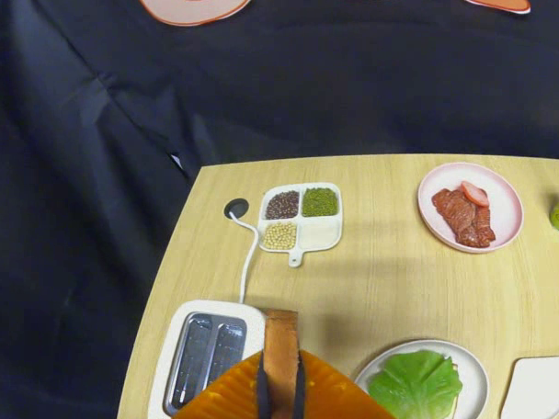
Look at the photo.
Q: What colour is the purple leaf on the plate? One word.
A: Green
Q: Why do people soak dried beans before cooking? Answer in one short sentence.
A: Soaking softens them so they cook faster.
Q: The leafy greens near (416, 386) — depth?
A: 29.7 cm.
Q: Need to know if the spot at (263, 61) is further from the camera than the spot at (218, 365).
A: Yep.
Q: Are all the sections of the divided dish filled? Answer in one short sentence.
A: No, three sections hold beans or grains and one is empty.
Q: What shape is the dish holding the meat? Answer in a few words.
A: Round and shallow
